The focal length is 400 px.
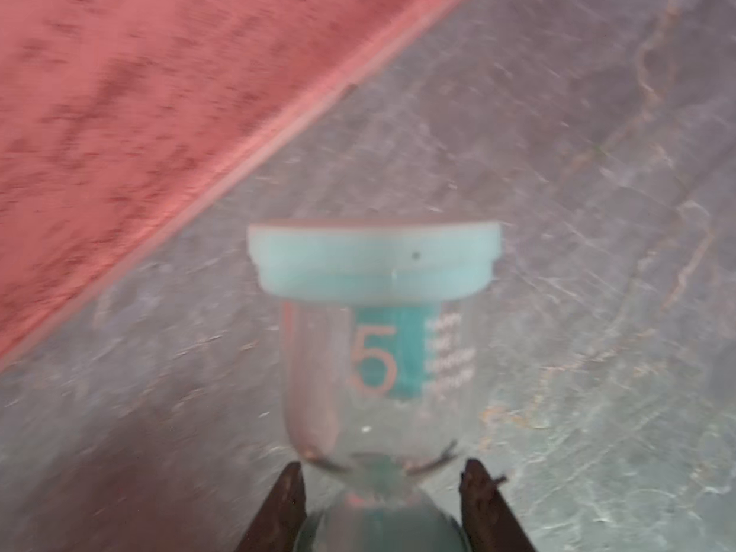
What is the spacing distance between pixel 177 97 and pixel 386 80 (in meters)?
0.188

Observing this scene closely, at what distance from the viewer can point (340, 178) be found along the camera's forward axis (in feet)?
1.199

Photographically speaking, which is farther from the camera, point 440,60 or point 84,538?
point 84,538

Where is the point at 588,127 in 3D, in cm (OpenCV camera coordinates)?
(16.2, -10.2, 28.6)

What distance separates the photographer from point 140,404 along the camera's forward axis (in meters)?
0.405

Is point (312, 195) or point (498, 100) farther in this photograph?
point (312, 195)

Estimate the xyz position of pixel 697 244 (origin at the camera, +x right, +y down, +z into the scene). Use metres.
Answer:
(0.208, -0.019, 0.246)

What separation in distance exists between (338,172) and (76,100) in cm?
21.4

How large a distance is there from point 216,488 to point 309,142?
0.304 meters

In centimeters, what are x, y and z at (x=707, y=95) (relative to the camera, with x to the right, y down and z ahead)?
(22.9, -11.3, 25.9)

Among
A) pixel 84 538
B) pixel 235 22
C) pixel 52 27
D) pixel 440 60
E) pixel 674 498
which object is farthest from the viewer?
pixel 84 538

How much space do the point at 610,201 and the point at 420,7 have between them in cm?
24.1

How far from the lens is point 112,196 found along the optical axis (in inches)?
16.06

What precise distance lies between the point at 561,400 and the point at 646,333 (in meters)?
0.066

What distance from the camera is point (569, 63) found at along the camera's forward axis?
301mm

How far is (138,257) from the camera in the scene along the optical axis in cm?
45.3

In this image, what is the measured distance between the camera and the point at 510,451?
10.45 inches

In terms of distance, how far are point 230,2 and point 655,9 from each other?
32.0 centimetres

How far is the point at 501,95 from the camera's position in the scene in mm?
318

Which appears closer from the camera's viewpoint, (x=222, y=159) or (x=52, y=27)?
(x=52, y=27)

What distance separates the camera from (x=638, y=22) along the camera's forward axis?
11.29 inches

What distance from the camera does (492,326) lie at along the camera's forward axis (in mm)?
286

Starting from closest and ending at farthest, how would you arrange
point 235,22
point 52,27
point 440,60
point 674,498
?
point 674,498 → point 52,27 → point 235,22 → point 440,60
